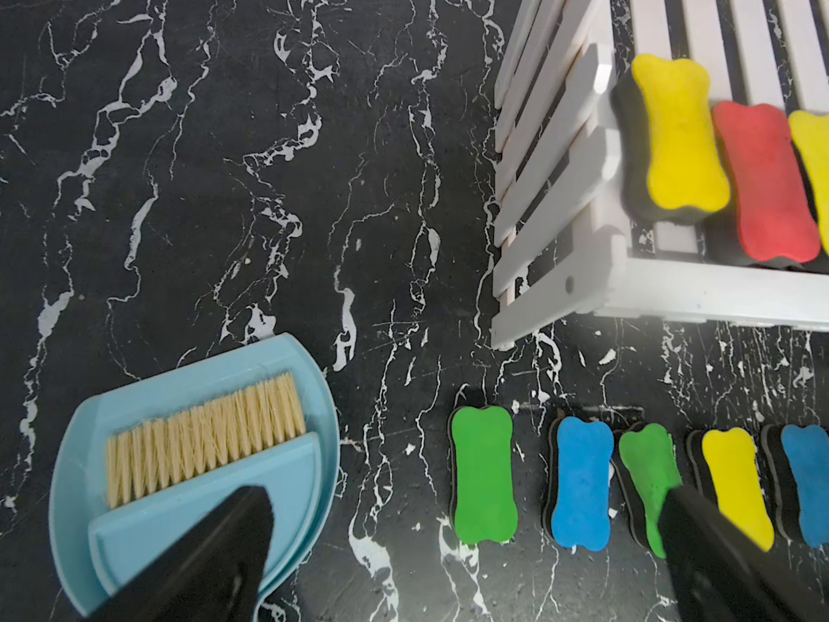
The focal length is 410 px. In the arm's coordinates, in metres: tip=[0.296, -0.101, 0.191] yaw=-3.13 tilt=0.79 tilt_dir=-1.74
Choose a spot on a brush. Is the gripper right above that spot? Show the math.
Brush: pixel (204, 444)
Going straight down, the gripper lands at: (418, 447)
Gap right in the image ≈ -0.125 m
Gap up in the image ≈ 0.003 m
Image right, in the arm's axes = (cos(yaw), sin(yaw)) = (cos(-3.13), sin(-3.13)) = (-1.000, -0.012)
Image up, in the arm's axes = (-sin(yaw), cos(yaw)) = (0.012, -1.000)
Move = gap right × image right + gap up × image up = -0.125 × (-1.000, -0.012) + 0.003 × (0.012, -1.000) = (0.125, -0.002) m
Goal = tip + move = (0.296, -0.101) + (0.125, -0.002) = (0.421, -0.103) m
Distance to move = √(0.125² + (-0.002)²) = 0.125 m
Lined up (within 0.02 m)? 0.125 ≥ 0.02, so no
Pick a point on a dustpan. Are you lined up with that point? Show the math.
Dustpan: pixel (82, 488)
Going straight down, the gripper lands at: (418, 447)
Gap right in the image ≈ -0.184 m
Gap up in the image ≈ -0.018 m
Image right, in the arm's axes = (cos(yaw), sin(yaw)) = (cos(-3.13), sin(-3.13)) = (-1.000, -0.012)
Image up, in the arm's axes = (-sin(yaw), cos(yaw)) = (0.012, -1.000)
Move = gap right × image right + gap up × image up = -0.184 × (-1.000, -0.012) + (-0.018) × (0.012, -1.000) = (0.184, 0.020) m
Goal = tip + move = (0.296, -0.101) + (0.184, 0.020) = (0.480, -0.081) m
Distance to move = √(0.184² + 0.020²) = 0.185 m
Lined up (within 0.02 m)? 0.185 ≥ 0.02, so no
